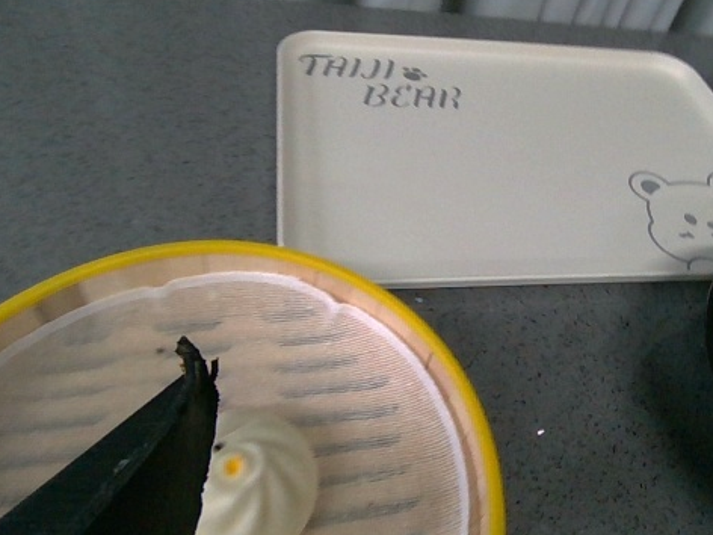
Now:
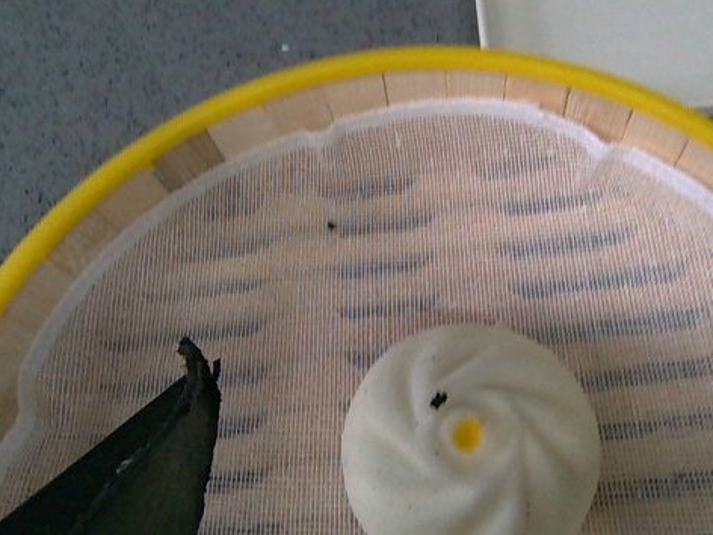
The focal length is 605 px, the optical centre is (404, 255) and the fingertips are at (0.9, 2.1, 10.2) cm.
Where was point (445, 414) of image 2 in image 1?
[221, 455]
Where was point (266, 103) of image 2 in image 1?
[125, 268]
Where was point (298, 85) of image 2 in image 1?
[147, 260]
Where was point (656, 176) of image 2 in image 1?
[367, 324]
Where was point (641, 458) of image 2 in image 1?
[347, 495]
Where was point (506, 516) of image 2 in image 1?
[251, 515]
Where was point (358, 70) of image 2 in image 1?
[190, 251]
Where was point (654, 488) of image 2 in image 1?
[353, 513]
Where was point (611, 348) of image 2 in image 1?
[337, 429]
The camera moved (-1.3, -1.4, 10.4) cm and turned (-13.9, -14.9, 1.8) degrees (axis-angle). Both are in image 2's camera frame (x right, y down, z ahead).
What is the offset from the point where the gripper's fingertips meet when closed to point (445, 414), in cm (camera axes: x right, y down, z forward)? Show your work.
Same point in image 1: (221, 455)
Lens distortion: small
Without the rotation = (221, 455) rotated by (13.9, 14.9, -1.8) degrees = (392, 299)
Disparity in y = 299 - 414 = -115 px
Pixels from centre = 299 - 255 = 44 px
Depth = (focal length * move down - pixels from centre * move ahead) / disparity = (605 * (-1.4) - 44 * 10.4) / (-115) = (-847 - 457.6) / (-115) = -1304.6 / (-115) = 11.3 cm
Right of the camera = (x - centre x) * depth / focal length = (445 - 404) * 11.3 / 605 = 0.8 cm
Down from the camera = (y - centre y) * depth / focal length = (414 - 255) * 11.3 / 605 = 3.0 cm
From the fingertips = (right, down, depth) - fingertips = (0.8, 3.0, 11.3) - (0.9, 2.1, 10.2) = (-0.1, 0.9, 1.1) cm
If I closed now, would that point be between the fingertips? maybe
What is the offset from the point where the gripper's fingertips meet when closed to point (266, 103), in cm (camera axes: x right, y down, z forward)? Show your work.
Same point in image 1: (125, 268)
Lens distortion: small, but the point shifts too little to triangulate reliably
Depth: about 16.3 cm
Right of the camera = (x - centre x) * depth / focal length = (266 - 404) * 16.3 / 605 = -3.7 cm
Down from the camera = (y - centre y) * depth / focal length = (103 - 255) * 16.3 / 605 = -4.1 cm
From the fingertips = (right, down, depth) - fingertips = (-3.7, -4.1, 16.3) - (0.9, 2.1, 10.2) = (-4.6, -6.2, 6.1) cm
If I closed now, would that point be between the fingertips? no
